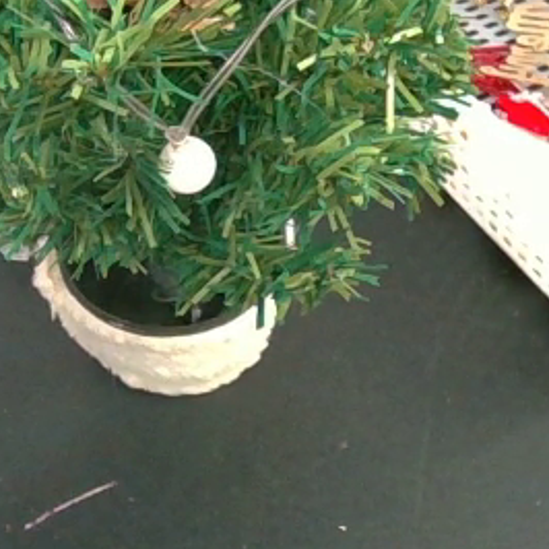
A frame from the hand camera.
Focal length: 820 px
1. Scanning the photo from the right edge inward, does the white bead at (190,159) show up earlier than the tree?
Yes.
2. Which word wrongly describes where the white bead at (190,159) is relative to the tree, right or left?
Left.
